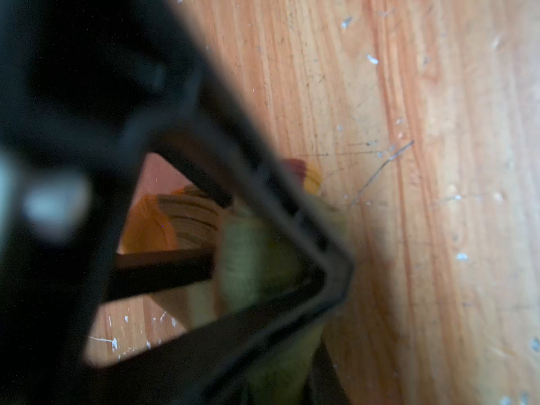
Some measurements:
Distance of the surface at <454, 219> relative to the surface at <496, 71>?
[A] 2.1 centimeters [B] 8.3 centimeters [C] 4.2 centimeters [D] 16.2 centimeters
[C] 4.2 centimeters
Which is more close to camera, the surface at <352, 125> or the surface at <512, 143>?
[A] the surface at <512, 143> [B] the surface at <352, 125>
[A] the surface at <512, 143>
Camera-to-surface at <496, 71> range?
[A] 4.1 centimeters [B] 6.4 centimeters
[B] 6.4 centimeters
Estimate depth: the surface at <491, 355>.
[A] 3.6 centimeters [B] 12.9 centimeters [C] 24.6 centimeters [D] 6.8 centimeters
[D] 6.8 centimeters
